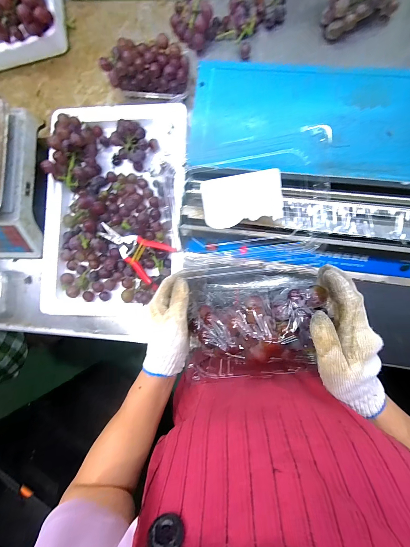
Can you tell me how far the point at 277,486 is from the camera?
0.576ft

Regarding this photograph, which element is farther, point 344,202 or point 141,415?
point 344,202

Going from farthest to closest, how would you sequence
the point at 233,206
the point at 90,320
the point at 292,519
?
the point at 90,320, the point at 233,206, the point at 292,519

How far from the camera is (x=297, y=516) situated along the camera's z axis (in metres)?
0.161

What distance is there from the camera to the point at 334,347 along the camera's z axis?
9.57 inches

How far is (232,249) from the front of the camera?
0.396 m

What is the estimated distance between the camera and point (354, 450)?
0.200m

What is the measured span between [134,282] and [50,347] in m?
1.513

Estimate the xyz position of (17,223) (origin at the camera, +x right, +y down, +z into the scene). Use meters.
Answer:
(-0.380, -0.101, 0.483)

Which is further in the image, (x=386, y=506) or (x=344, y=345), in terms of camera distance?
(x=344, y=345)

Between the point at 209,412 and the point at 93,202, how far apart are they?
17.60 inches

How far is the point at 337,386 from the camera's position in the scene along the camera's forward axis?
0.250 m

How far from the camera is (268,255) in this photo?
0.396 metres

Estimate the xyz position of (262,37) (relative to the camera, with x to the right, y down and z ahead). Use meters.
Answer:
(0.137, -0.560, 0.564)

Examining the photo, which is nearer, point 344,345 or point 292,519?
point 292,519

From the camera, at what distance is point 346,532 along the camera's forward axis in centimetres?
15.2

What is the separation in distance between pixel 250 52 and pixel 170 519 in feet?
2.654

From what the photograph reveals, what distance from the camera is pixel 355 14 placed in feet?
1.638

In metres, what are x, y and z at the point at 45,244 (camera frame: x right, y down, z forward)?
(-0.342, -0.063, 0.511)

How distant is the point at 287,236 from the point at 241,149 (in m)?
0.147

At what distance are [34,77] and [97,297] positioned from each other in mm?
593

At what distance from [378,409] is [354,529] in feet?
0.454

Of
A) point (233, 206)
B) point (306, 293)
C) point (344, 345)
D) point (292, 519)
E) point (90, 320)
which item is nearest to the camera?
point (292, 519)
